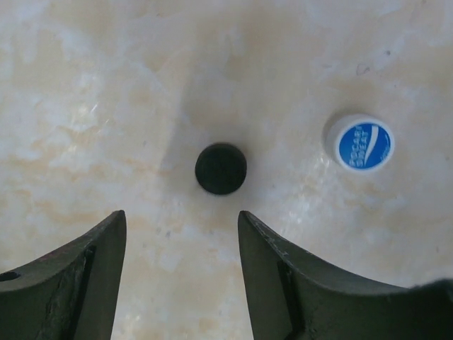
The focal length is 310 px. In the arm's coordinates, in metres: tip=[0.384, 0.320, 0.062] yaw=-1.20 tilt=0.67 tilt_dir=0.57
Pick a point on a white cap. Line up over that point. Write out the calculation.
White cap: at (359, 138)
Spot straight below the gripper: (194, 190)
Gap right in the image ~ 0.086 m
Gap up in the image ~ 0.035 m
Image right, in the arm's axes = (cos(yaw), sin(yaw)) = (cos(-1.20), sin(-1.20)) = (0.362, -0.932)
Image up, in the arm's axes = (-sin(yaw), cos(yaw)) = (0.932, 0.362)
Move = gap right * image right + gap up * image up = 0.086 * (0.362, -0.932) + 0.035 * (0.932, 0.362) = (0.064, -0.067) m
New position = tip + move = (0.384, 0.320) + (0.064, -0.067) = (0.448, 0.253) m
Length of the move = sqrt(0.064**2 + (-0.067)**2) = 0.093 m
Lined up to begin with (within 0.02 m)? 0.093 >= 0.02, so no
